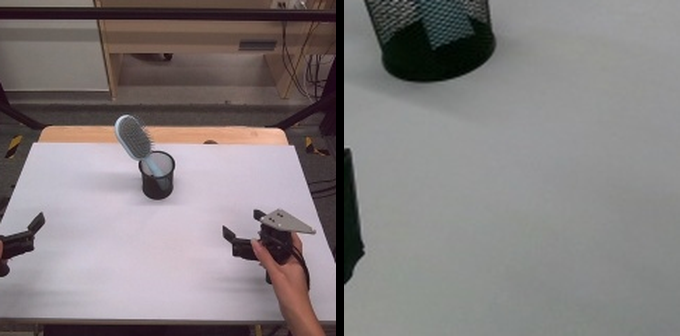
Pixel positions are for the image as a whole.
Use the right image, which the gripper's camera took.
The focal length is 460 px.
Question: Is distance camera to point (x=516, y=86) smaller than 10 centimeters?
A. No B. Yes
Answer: A

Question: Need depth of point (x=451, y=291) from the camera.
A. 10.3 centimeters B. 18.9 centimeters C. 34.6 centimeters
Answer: B

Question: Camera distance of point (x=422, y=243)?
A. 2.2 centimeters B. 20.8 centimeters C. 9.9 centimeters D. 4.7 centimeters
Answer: B

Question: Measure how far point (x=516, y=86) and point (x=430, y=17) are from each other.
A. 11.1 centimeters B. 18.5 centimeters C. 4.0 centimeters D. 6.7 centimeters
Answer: D

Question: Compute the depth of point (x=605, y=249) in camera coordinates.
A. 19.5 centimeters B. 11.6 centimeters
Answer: A

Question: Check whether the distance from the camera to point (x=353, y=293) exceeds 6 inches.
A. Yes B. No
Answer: A

